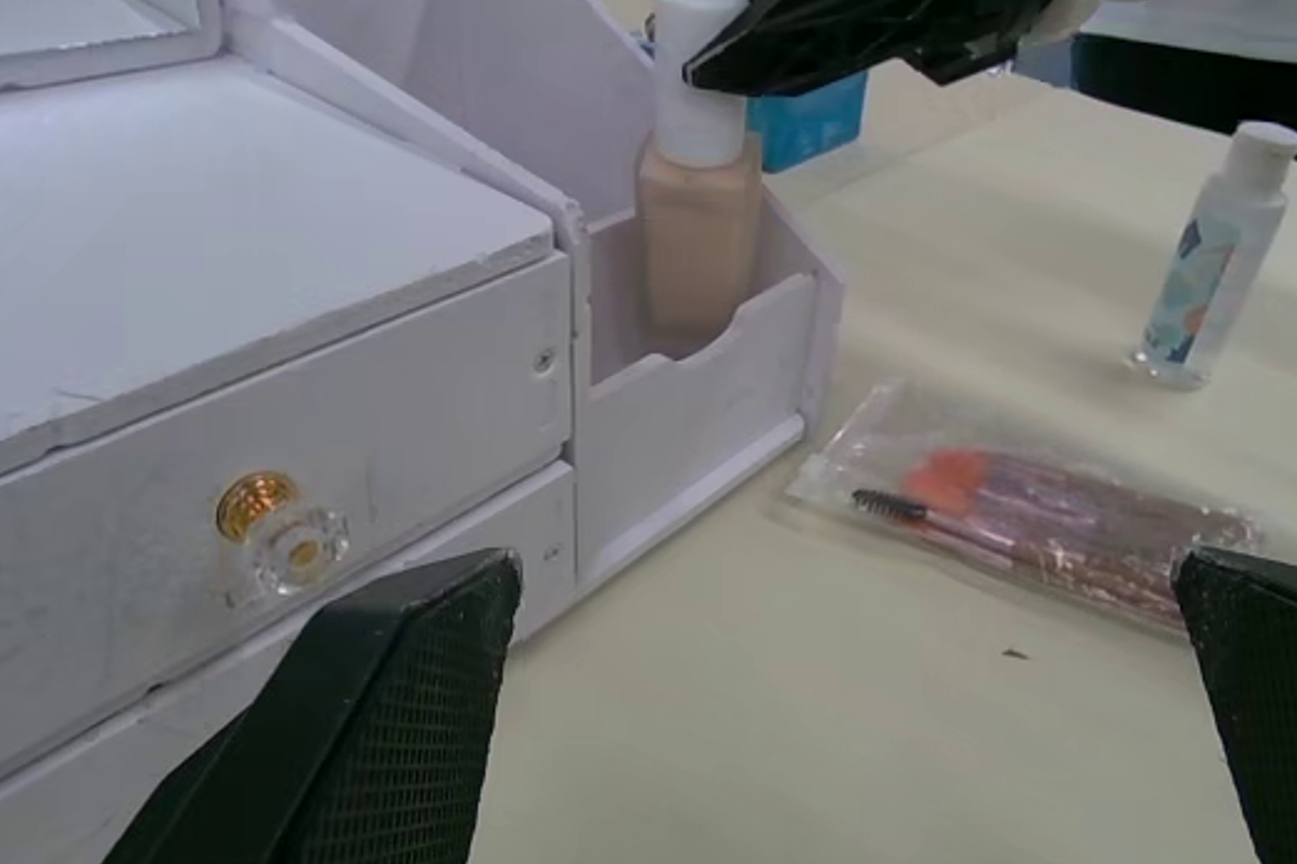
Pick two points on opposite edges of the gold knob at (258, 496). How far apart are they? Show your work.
Physical size ≈ 1.3 cm
Opposite edges: (220, 527), (284, 476)
Apparent size = √((284 − 220)² + (527 − 476)²) = 82 px
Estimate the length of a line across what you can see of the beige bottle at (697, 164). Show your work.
Physical size ≈ 3.5 cm
Opposite edges: (641, 164), (758, 164)
Apparent size = 758 − 641 = 117 px
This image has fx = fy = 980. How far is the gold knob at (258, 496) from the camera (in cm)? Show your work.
Depth = focal length × physical size ÷ apparent size = 980 × 1.3 ÷ 82 = 15.5 cm
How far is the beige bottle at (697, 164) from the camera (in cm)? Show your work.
Depth = focal length × physical size ÷ apparent size = 980 × 3.5 ÷ 117 = 29.3 cm
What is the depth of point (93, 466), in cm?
14.3
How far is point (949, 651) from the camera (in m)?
0.277
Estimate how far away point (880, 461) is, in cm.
34.0
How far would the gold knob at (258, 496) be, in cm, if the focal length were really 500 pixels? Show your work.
Depth = focal length × physical size ÷ apparent size = 500 × 1.3 ÷ 82 = 7.9 cm
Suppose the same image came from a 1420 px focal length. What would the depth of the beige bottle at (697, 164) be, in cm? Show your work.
Depth = focal length × physical size ÷ apparent size = 1420 × 3.5 ÷ 117 = 42.5 cm
